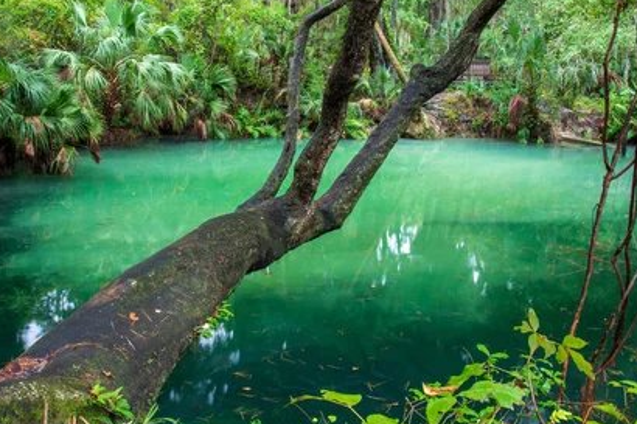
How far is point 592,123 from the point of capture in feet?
67.9

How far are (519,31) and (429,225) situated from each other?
15.0 m

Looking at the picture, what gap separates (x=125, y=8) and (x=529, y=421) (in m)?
15.2

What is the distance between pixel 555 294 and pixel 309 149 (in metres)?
3.56

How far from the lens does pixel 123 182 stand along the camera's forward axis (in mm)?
12440

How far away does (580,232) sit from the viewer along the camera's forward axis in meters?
9.53

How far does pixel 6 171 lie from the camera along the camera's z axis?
12.4m

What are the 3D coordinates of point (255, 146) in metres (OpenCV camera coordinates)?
(-1.86, -1.91, 18.25)

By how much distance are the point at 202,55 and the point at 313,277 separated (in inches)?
573

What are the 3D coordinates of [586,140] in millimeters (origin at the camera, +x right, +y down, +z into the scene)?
(8087, -2158, 19711)

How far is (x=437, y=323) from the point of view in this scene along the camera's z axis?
5.96m

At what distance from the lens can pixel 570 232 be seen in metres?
9.54

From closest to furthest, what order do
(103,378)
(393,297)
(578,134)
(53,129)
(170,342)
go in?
(103,378) < (170,342) < (393,297) < (53,129) < (578,134)

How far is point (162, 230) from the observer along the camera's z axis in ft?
29.8

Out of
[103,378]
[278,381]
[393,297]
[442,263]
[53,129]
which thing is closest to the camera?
[103,378]

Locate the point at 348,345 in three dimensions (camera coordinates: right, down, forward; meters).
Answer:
(0.26, 1.16, 5.42)

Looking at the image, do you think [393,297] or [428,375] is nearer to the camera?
[428,375]

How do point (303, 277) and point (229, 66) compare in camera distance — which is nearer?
point (303, 277)

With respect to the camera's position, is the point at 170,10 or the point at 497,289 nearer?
the point at 497,289

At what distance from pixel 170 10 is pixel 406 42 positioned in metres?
9.64

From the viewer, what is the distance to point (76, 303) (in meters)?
6.18

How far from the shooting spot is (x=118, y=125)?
1730 centimetres

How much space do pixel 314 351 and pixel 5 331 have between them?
2792mm
